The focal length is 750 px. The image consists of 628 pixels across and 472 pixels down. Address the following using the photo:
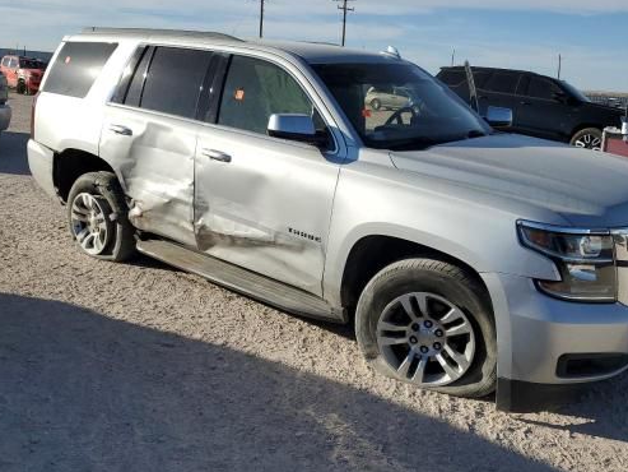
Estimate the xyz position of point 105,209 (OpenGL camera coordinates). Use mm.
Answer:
(-1668, 209, -5986)

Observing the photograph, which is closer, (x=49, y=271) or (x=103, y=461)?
(x=103, y=461)

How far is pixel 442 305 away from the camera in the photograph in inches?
158

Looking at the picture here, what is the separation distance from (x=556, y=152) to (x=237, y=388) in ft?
7.97

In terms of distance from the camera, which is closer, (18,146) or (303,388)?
(303,388)

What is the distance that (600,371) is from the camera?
3.72 m

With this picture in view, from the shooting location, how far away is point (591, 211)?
3602mm

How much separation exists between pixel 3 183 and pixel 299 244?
6.59 m

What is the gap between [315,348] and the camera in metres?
4.72

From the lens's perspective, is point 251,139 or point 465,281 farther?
point 251,139

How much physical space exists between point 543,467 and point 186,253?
2953 millimetres

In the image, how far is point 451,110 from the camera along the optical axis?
17.3ft

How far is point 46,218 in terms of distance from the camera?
25.5 ft

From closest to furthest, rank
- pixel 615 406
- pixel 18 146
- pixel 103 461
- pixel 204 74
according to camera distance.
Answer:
pixel 103 461 < pixel 615 406 < pixel 204 74 < pixel 18 146

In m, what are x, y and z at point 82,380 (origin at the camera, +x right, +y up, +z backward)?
(-1.25, -0.78, -4.07)

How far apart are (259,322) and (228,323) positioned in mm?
209

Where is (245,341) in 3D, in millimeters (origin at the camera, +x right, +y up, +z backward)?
(-435, -664, -4746)

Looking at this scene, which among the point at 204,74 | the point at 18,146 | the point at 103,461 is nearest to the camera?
the point at 103,461

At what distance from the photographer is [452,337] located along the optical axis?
3968 millimetres

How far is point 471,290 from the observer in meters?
3.76

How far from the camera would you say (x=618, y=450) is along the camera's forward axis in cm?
366

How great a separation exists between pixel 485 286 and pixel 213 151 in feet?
6.94

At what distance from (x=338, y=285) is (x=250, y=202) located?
84 centimetres
